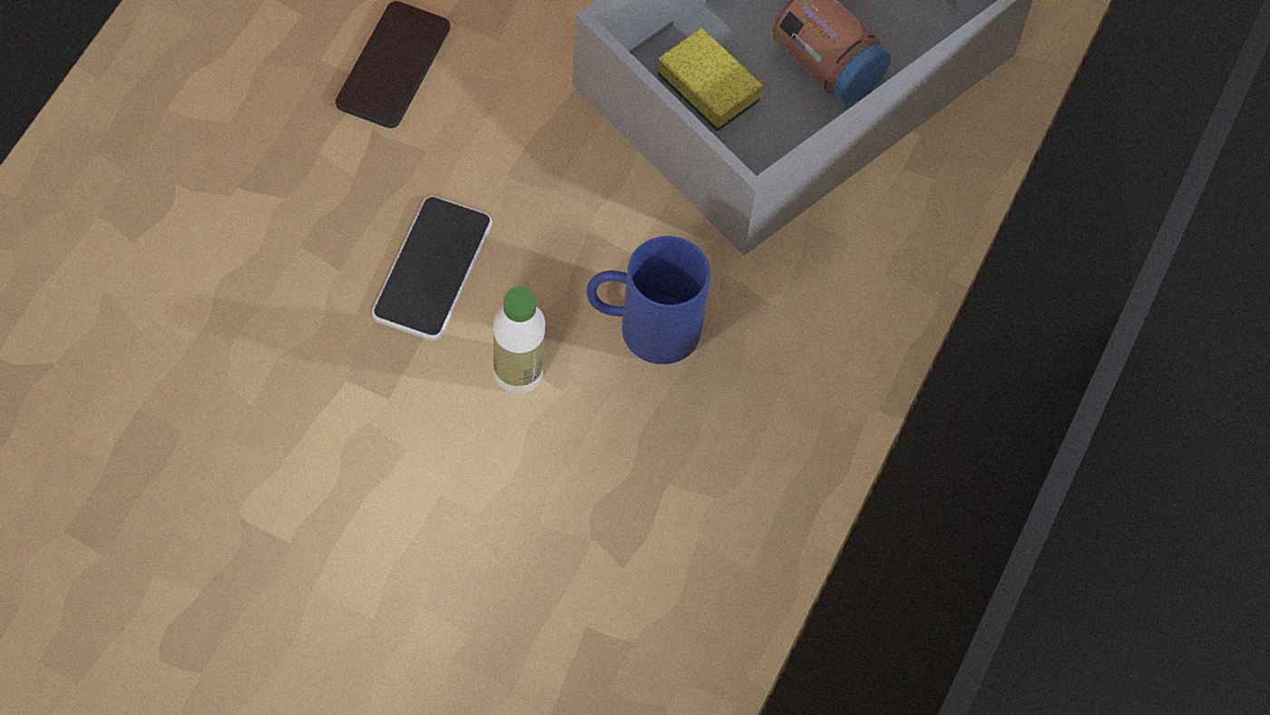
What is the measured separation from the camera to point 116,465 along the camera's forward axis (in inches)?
91.73

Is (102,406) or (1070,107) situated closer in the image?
(102,406)

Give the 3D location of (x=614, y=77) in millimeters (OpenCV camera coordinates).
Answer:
(-20, -274, 2466)

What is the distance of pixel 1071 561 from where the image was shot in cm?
333.2

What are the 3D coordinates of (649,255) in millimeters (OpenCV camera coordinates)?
(14, -96, 2367)

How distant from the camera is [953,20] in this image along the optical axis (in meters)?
2.616

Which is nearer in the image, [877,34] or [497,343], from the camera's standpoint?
[497,343]

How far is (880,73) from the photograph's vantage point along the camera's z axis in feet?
8.354

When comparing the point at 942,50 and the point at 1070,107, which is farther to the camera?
the point at 1070,107

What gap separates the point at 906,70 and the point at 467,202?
1.470 feet

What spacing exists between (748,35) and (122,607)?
0.865 m

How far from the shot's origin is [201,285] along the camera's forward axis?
7.954ft

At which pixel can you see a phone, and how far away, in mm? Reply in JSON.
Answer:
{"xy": [393, 64], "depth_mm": 2547}

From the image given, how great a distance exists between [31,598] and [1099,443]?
164.6cm

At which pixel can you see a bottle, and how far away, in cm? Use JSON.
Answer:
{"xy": [519, 342], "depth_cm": 230.2}

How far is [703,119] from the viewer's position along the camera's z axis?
2542 millimetres

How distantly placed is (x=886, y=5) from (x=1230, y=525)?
1.092 m

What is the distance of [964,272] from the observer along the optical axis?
2477 mm

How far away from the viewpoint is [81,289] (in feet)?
7.924
